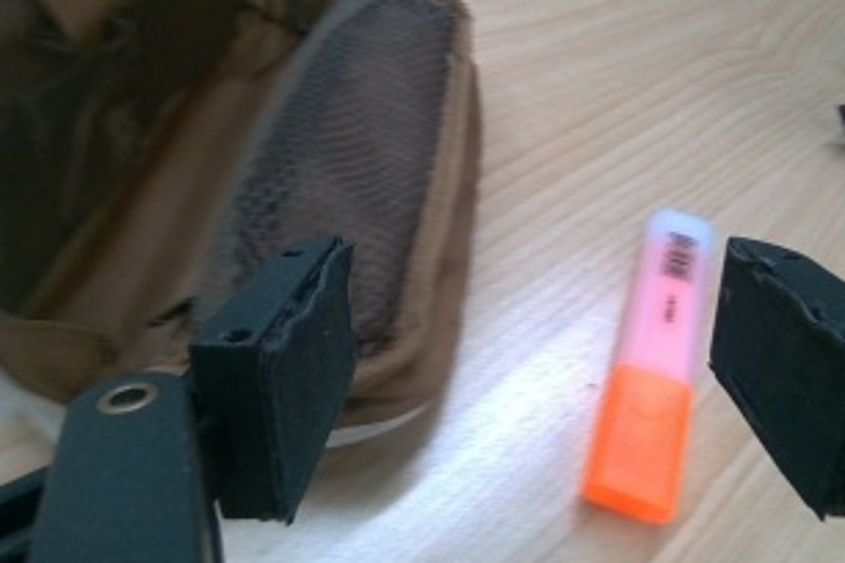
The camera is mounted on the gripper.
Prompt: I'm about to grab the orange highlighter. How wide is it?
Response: 0.9 inches

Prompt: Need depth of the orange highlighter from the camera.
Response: 6.7 inches

